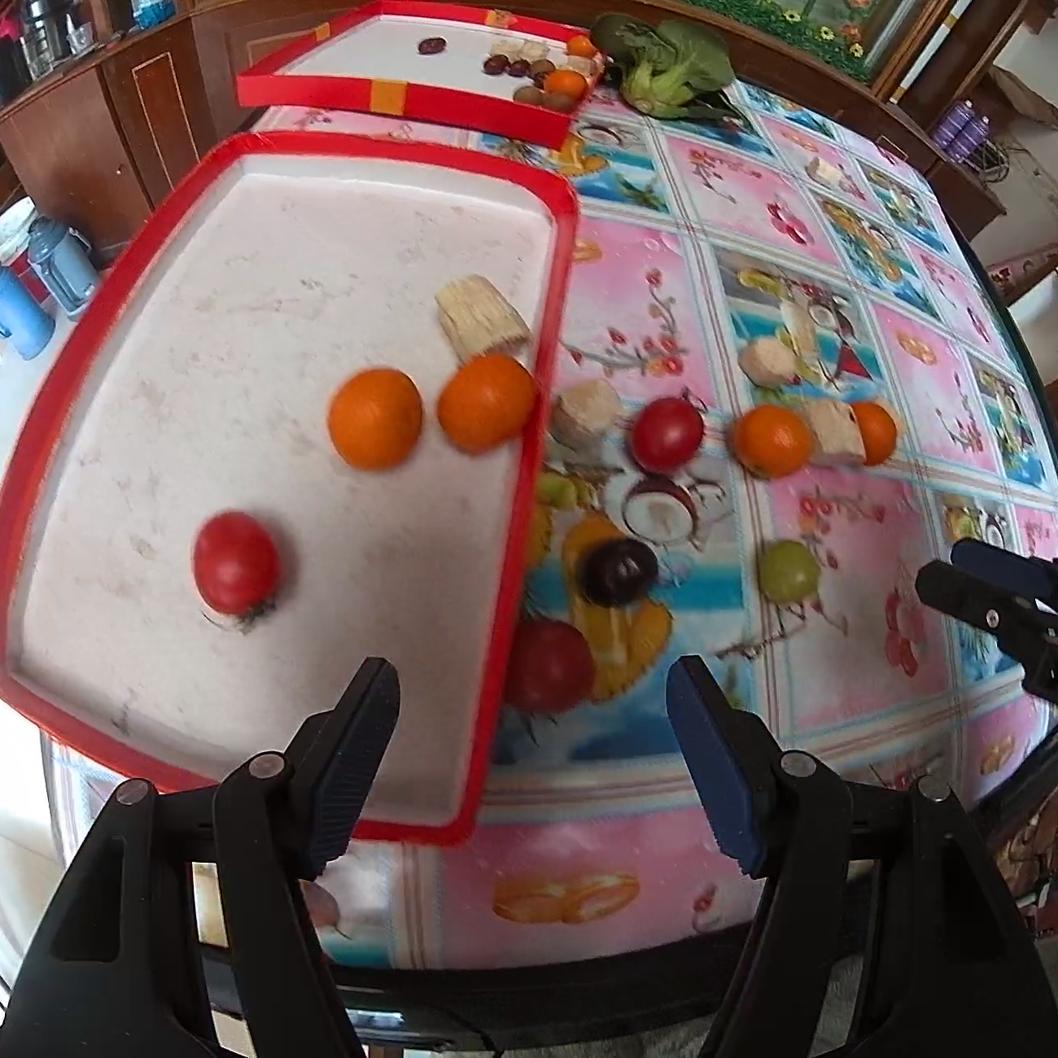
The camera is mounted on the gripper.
> Would the red tomato at (238, 563) have to move rightward in the picture to reach its centre?
Yes
> Would a hand coming straight in from the right edge of the frame pass the green fruit at (789, 567)'s horizontal position before reaching the dark fruit at (618, 570)'s?
Yes
> Which would be the incorrect pick if the instruction was 'take the one on the right in this view', the red tomato at (238, 563) or the dark fruit at (618, 570)?
The red tomato
> If you cut the photo in half but wanted to keep the green fruit at (789, 567), which half would you throw away, right or left?
Left
